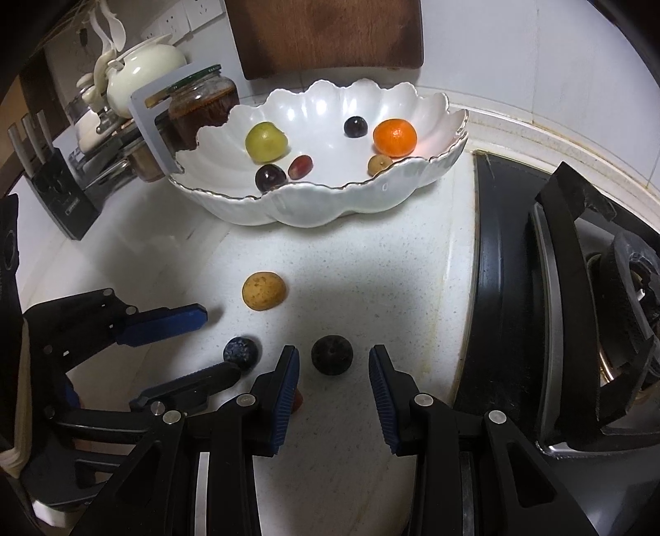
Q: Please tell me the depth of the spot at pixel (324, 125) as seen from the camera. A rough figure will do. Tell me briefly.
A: 29 cm, roughly.
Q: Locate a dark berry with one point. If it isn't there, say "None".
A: (332, 353)
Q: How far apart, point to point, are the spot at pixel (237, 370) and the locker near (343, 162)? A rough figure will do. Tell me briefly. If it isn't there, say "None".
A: None
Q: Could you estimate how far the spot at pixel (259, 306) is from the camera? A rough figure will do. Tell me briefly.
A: Approximately 15 cm.
